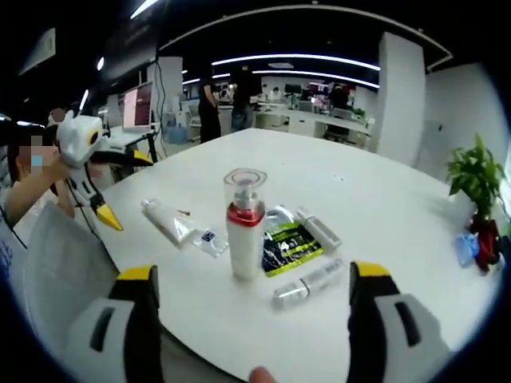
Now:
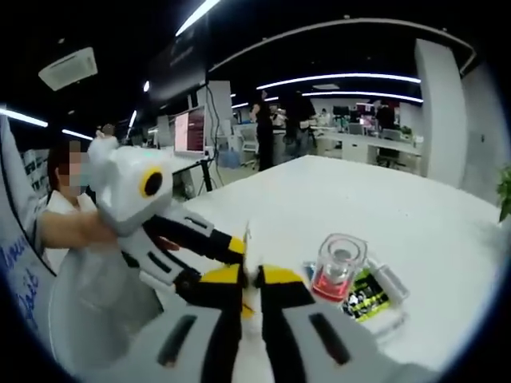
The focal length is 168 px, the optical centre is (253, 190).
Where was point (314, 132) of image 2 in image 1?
[262, 108]
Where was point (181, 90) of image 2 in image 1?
[132, 67]
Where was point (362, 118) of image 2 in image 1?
[314, 97]
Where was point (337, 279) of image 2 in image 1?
[245, 206]
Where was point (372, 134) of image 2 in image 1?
[322, 112]
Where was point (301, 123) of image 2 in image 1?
[251, 98]
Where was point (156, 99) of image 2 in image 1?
[108, 77]
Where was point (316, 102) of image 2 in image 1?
[269, 80]
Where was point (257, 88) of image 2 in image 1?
[212, 64]
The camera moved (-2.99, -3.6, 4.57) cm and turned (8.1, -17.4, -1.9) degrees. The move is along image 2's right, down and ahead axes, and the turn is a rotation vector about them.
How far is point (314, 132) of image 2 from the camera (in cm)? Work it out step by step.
Same point in image 1: (262, 108)
Lens distortion: too large to triangulate
Depth by eye ≈ 238.0 cm
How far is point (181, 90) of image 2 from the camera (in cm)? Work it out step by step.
Same point in image 1: (132, 67)
Lens distortion: too large to triangulate
Depth by eye ≈ 55.3 cm
